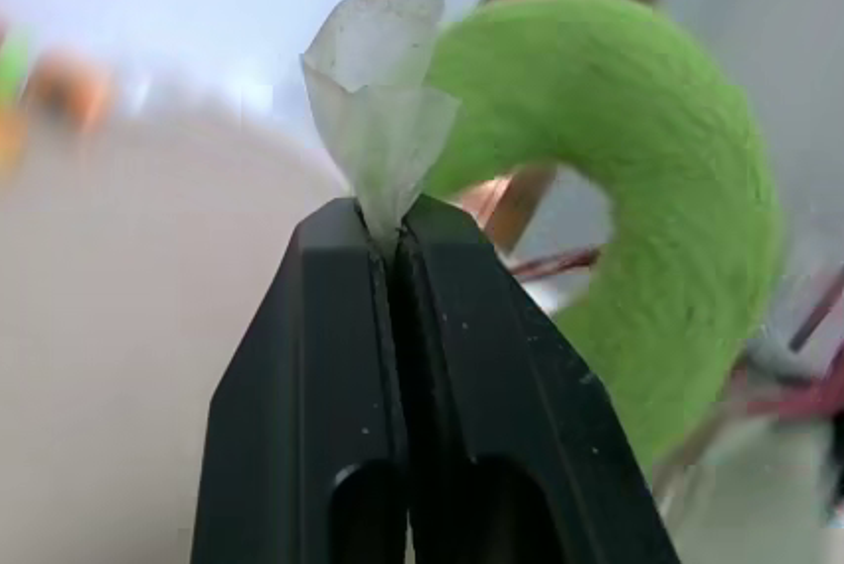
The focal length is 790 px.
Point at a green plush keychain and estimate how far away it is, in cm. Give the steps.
Position in the image: (588, 82)
Opposite edges: (481, 8), (742, 343)
Apparent size = sqrt((742 - 481)^2 + (343 - 8)^2) = 425 px
Real size ≈ 5.3 cm
Depth = focal length * real size / apparent size = 790 * 5.3 / 425 = 9.9 cm
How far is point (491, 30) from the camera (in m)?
0.098
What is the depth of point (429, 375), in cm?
6.5
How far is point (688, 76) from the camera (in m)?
0.094
